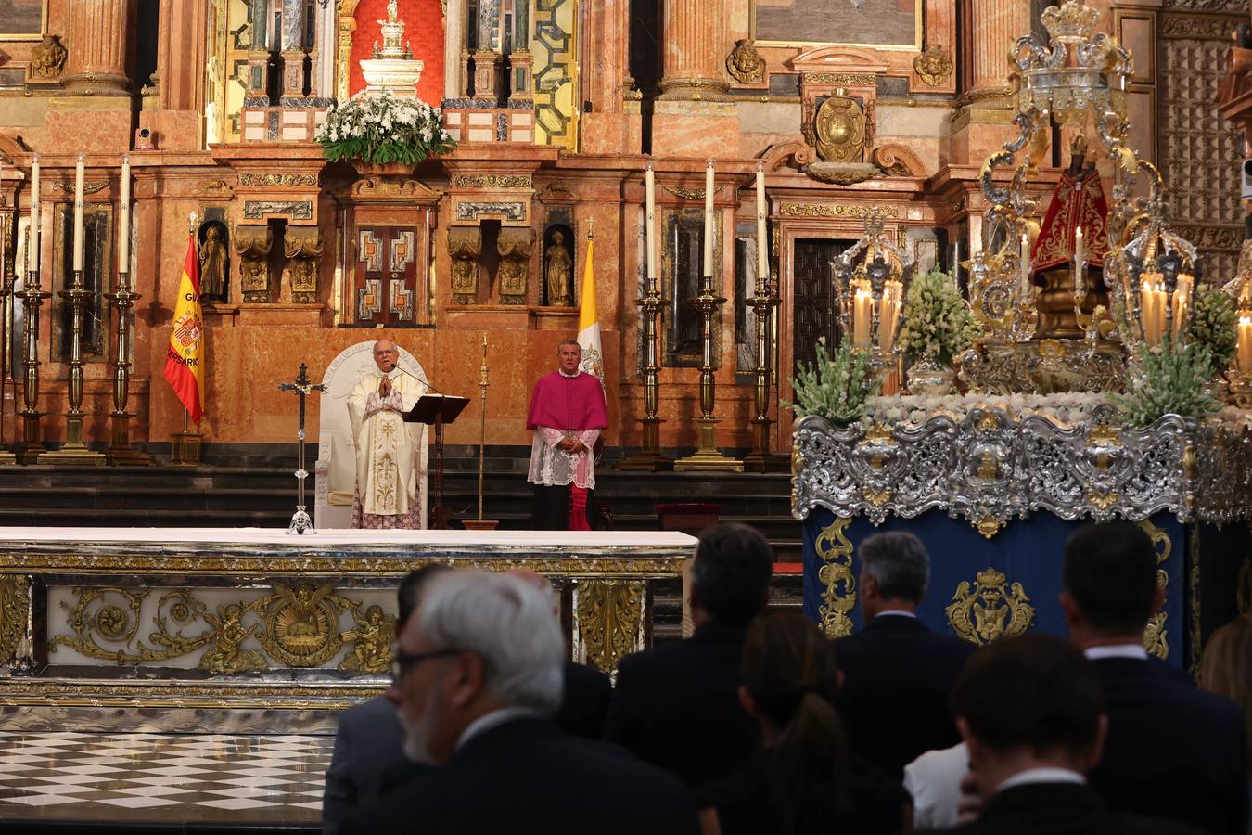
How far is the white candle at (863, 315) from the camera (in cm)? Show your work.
Edges: (864, 280), (862, 349)
Actual span ≈ 34.3 cm
Span in pixels = √((864 - 862)² + (349 - 280)²) = 69 px
Focal length ≈ 1650 px
Depth = focal length × actual span / span in pixels = 1650 × 34.3 / 69 = 820.2 cm
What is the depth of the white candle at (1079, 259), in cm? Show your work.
Edges: (1079, 226), (1079, 294)
Actual span ≈ 35.4 cm
Span in pixels = 294 - 226 = 68 px
Depth = focal length × actual span / span in pixels = 1650 × 35.4 / 68 = 859.0 cm
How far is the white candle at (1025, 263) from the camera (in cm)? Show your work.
Edges: (1026, 232), (1025, 302)
Actual span ≈ 36.9 cm
Span in pixels = √((1026 - 1025)² + (302 - 232)²) = 70 px
Depth = focal length × actual span / span in pixels = 1650 × 36.9 / 70 = 869.8 cm
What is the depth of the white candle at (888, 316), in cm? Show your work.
Edges: (894, 279), (884, 352)
Actual span ≈ 36.3 cm
Span in pixels = √((894 - 884)² + (352 - 279)²) = 74 px
Depth = focal length × actual span / span in pixels = 1650 × 36.3 / 74 = 809.4 cm
